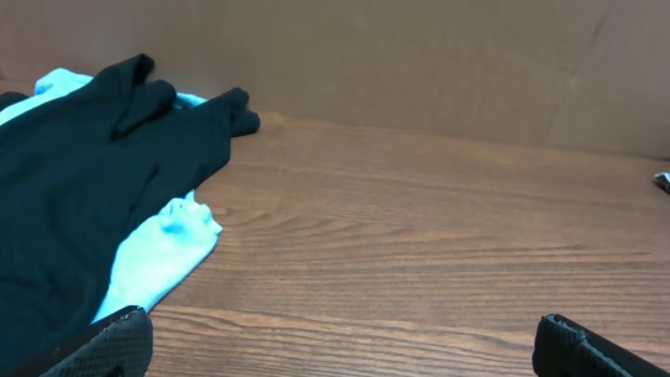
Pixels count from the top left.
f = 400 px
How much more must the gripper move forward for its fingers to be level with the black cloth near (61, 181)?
23.6 centimeters

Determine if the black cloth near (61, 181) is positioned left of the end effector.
Yes

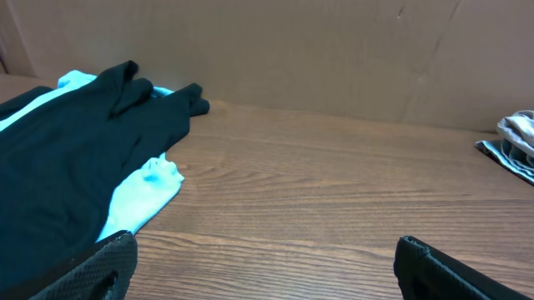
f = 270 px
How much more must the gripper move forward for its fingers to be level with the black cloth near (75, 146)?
23.6 centimeters

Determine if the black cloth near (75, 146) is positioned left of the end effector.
Yes

